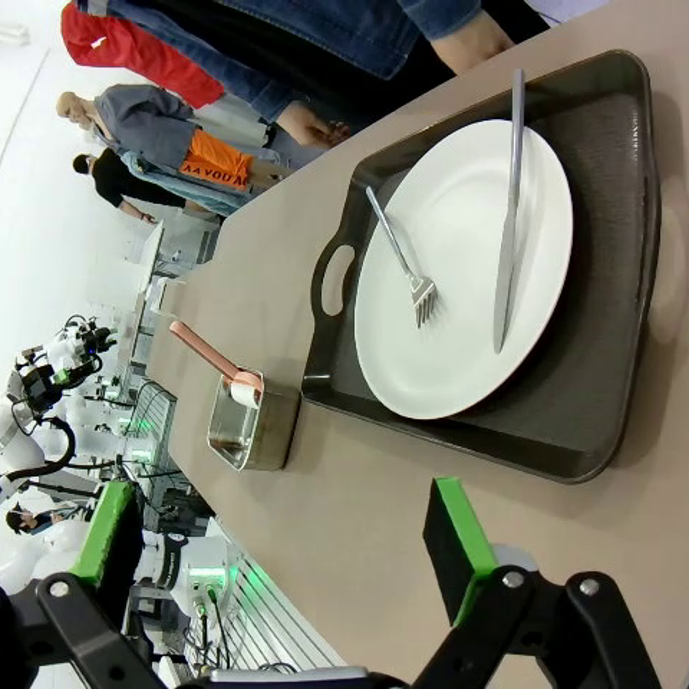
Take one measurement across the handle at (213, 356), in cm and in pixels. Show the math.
Actual size ≈ 10.8 cm
Endpoints: (173, 323), (236, 375)
Apparent size = sqrt((236 - 173)^2 + (375 - 323)^2) = 82 px
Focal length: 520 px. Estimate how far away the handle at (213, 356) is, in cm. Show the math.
Depth = focal length * actual size / apparent size = 520 * 10.8 / 82 = 68.5 cm
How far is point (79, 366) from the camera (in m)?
1.15
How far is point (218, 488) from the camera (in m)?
0.84
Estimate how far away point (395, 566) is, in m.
0.41
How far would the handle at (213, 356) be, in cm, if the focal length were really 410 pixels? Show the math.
Depth = focal length * actual size / apparent size = 410 * 10.8 / 82 = 54.0 cm
